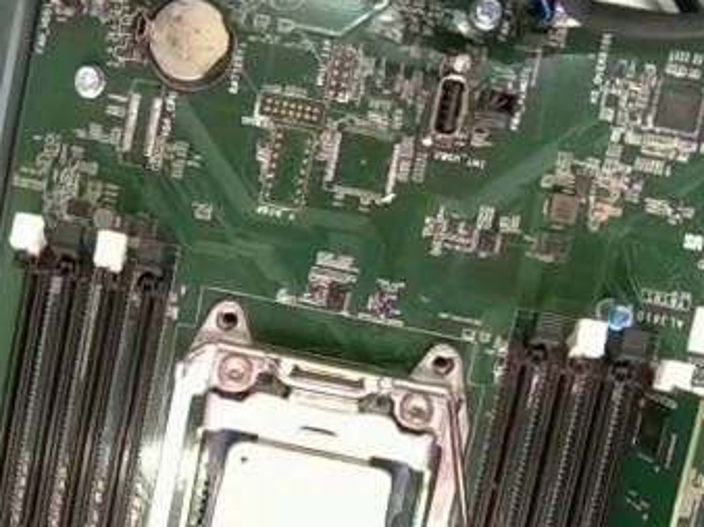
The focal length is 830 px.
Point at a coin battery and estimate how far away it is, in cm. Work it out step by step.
Pixel: (186, 38)
Edge pixels: (159, 67), (218, 8)
Apparent size = sqrt((218 - 159)^2 + (67 - 8)^2) = 83 px
Actual size ≈ 2.0 cm
Depth = focal length * actual size / apparent size = 830 * 2.0 / 83 = 20.0 cm
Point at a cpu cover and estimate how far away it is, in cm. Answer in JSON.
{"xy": [307, 392], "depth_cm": 20.6}
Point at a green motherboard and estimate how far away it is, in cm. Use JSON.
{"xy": [338, 169], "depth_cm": 20.9}
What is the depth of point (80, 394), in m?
0.21
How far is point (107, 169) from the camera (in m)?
0.21
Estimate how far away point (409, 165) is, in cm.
20.8
